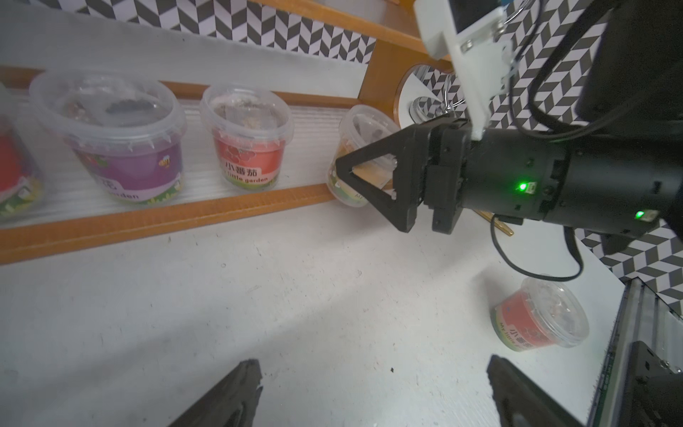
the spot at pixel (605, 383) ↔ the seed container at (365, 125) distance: 0.407 m
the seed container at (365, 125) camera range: 0.224 m
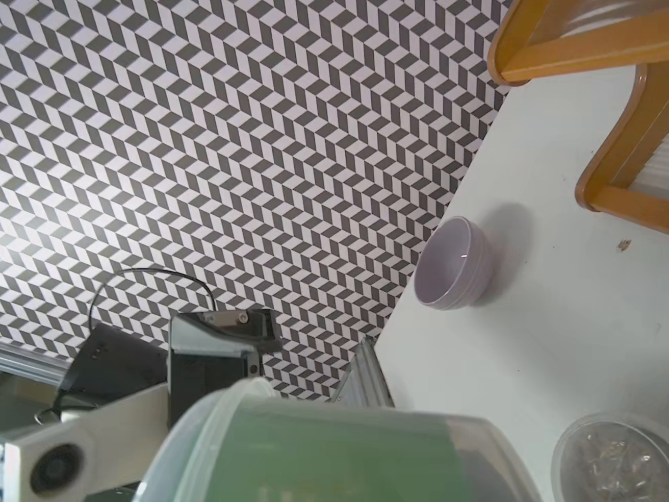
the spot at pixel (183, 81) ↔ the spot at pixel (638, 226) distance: 0.579 m
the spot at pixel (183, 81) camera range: 0.530 m
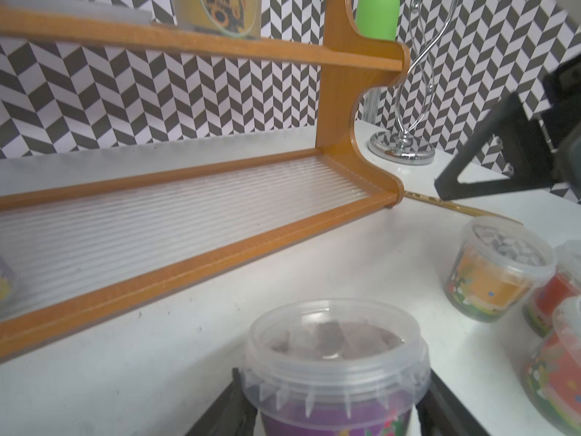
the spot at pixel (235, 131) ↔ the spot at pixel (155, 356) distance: 0.484 m
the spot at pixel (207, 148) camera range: 0.455 m
